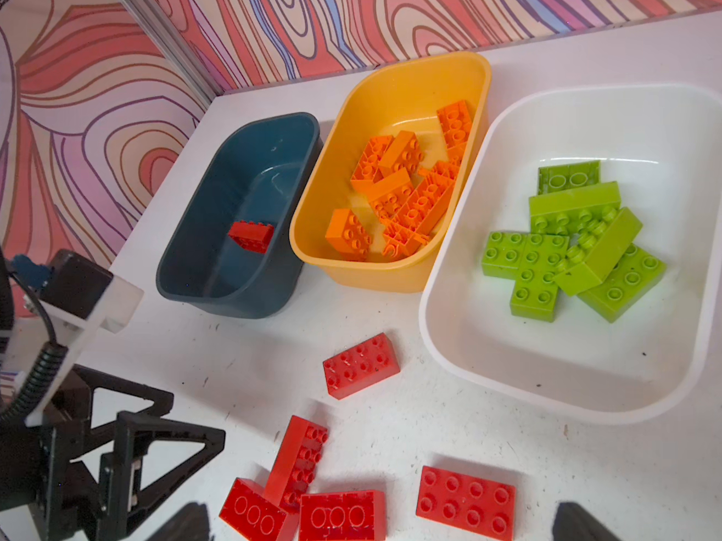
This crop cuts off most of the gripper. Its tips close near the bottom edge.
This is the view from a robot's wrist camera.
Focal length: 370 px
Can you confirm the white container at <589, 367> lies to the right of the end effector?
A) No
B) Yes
B
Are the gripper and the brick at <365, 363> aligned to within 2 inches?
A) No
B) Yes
A
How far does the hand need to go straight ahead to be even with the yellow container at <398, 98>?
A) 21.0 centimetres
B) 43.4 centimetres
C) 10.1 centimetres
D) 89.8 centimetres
B
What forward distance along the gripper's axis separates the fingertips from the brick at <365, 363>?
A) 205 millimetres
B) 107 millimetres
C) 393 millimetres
A
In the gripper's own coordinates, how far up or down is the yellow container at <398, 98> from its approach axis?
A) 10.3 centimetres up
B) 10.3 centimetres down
A
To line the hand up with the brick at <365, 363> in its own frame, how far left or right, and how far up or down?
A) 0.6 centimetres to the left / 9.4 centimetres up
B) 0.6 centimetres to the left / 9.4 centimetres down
B
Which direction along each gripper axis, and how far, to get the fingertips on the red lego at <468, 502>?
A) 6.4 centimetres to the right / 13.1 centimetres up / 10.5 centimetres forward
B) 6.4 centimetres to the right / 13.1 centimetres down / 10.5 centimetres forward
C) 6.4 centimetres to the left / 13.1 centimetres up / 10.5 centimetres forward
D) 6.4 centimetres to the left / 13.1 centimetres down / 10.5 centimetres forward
B
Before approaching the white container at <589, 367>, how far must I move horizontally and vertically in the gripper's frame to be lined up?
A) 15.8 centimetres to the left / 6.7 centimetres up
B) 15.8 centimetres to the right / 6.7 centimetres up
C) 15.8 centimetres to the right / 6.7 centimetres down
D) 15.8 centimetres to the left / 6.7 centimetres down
C
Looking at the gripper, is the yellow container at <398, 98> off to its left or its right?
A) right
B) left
A
